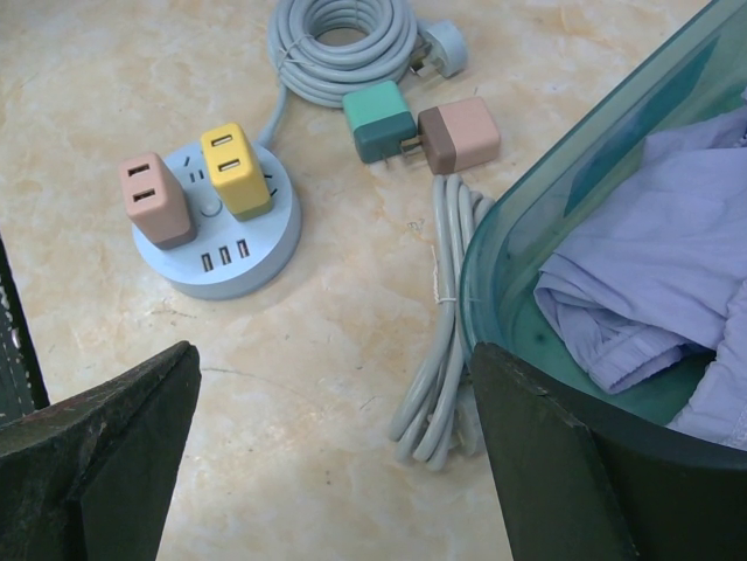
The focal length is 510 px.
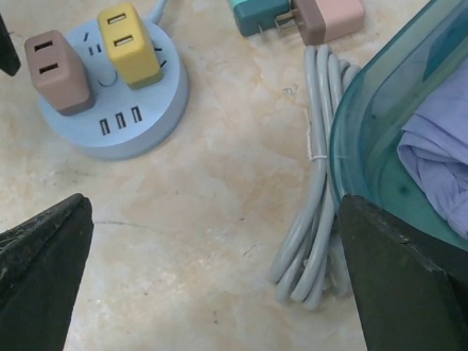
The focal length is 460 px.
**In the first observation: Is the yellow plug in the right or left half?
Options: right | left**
left

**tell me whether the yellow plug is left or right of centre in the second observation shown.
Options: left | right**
left

